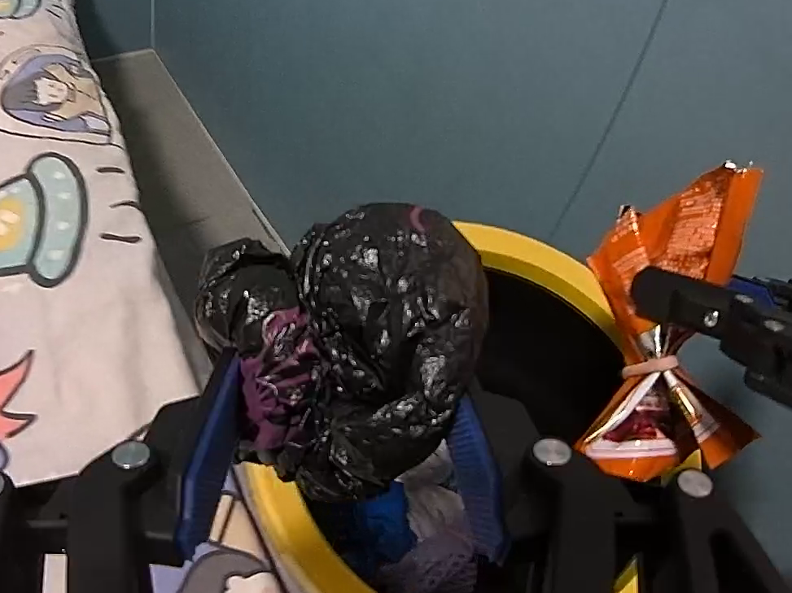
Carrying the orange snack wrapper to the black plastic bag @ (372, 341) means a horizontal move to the left in the frame.
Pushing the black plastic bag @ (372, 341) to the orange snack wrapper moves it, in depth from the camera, farther
